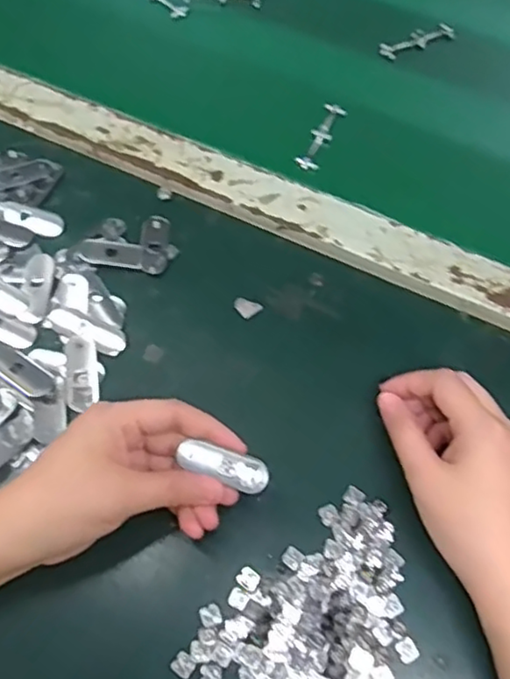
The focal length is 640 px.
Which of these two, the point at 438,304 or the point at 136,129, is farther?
the point at 136,129

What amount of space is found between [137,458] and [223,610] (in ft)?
0.305

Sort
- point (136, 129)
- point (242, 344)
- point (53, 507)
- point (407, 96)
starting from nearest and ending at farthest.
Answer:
1. point (53, 507)
2. point (242, 344)
3. point (136, 129)
4. point (407, 96)

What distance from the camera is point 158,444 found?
35.8 centimetres

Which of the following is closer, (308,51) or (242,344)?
(242,344)

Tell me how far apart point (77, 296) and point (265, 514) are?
0.616ft

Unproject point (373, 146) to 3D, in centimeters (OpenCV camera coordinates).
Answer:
(10.9, -17.8, 57.8)

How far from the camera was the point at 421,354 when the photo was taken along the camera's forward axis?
0.409 m

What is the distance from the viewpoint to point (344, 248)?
448mm

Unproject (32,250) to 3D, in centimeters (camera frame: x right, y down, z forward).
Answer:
(-15.5, -6.2, 44.6)

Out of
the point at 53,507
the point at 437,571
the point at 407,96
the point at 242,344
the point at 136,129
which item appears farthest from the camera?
the point at 407,96

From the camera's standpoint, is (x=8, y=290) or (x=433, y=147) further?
(x=433, y=147)

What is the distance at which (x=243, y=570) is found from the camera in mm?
356

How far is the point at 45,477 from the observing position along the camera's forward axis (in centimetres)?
32.6

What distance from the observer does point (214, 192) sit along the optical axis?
47.0 centimetres

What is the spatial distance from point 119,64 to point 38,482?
43.5 cm

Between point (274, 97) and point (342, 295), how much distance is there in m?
0.249

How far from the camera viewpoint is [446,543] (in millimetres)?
330

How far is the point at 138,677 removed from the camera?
13.16 inches

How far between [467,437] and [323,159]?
335mm

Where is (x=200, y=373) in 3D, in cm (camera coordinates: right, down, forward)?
(-3.5, 2.1, 41.2)

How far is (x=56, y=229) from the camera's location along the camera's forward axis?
0.455m

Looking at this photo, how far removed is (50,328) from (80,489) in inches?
5.31
